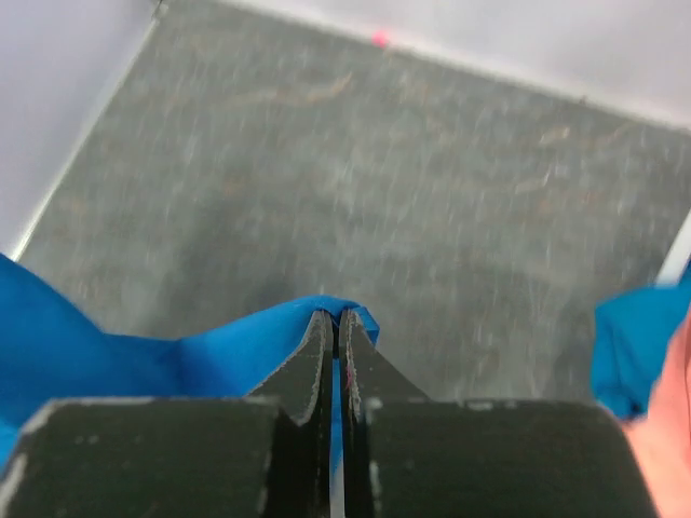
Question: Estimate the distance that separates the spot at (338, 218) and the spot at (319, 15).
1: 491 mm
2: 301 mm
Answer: 2

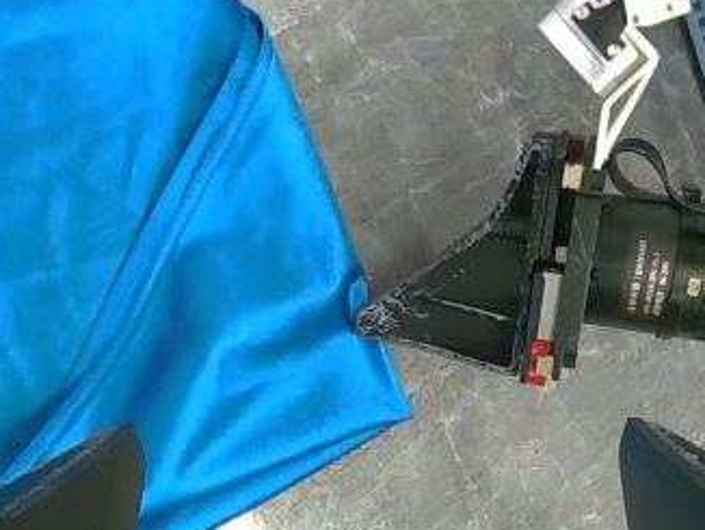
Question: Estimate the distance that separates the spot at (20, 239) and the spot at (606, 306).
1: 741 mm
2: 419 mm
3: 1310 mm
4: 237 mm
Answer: 4

